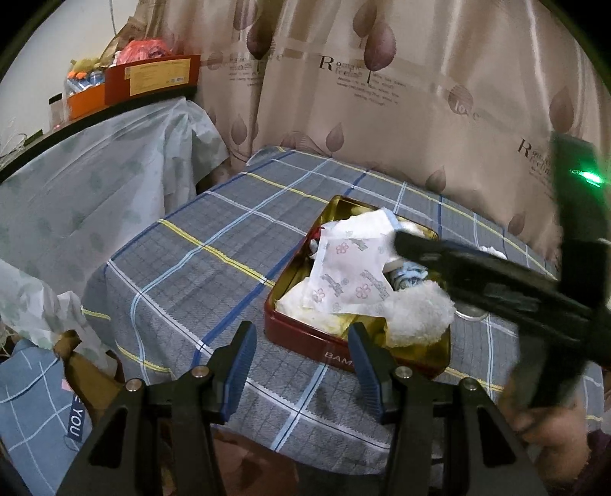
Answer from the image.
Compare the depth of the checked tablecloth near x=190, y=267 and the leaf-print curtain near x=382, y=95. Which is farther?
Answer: leaf-print curtain
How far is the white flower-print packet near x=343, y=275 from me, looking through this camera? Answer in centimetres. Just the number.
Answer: 21.8
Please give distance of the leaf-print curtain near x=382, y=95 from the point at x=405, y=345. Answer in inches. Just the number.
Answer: 20.4
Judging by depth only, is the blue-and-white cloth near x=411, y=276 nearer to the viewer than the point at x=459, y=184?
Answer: yes
